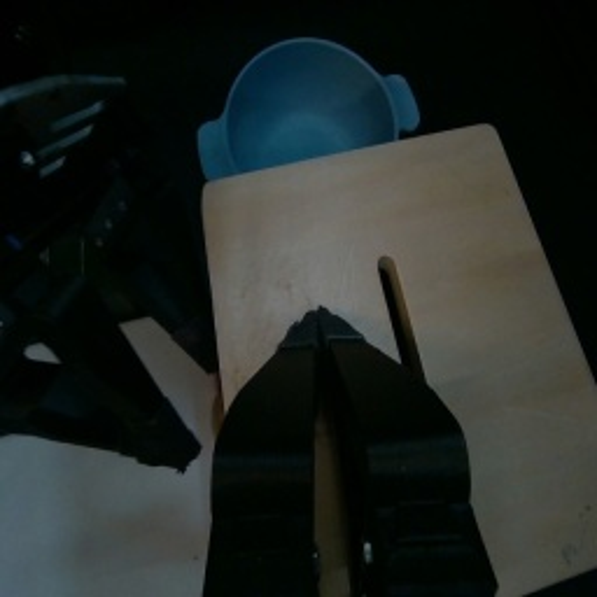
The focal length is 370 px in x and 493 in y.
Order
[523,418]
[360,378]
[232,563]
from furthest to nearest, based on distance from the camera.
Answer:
[523,418]
[360,378]
[232,563]

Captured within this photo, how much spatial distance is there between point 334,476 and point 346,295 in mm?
50

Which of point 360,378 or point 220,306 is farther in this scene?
point 220,306

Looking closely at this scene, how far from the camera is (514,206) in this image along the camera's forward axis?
0.503 feet

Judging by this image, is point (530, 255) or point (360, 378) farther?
point (530, 255)

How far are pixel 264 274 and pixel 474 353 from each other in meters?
0.082

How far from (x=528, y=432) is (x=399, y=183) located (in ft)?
0.282

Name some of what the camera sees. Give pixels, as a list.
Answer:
- blue-grey bowl (311, 106)

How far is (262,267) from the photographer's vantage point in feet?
0.461

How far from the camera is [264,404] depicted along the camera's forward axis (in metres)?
0.085

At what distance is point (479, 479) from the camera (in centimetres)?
12.4

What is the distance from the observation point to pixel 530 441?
0.422ft

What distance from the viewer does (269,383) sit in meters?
0.093

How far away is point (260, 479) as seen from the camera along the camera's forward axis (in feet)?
0.234

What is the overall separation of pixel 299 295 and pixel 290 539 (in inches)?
3.06

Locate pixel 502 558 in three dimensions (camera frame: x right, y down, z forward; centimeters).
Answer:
(6.7, 6.3, 11.8)

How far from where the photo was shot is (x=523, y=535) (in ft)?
0.395

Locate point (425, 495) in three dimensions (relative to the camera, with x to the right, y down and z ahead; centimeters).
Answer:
(2.5, 2.9, 7.2)
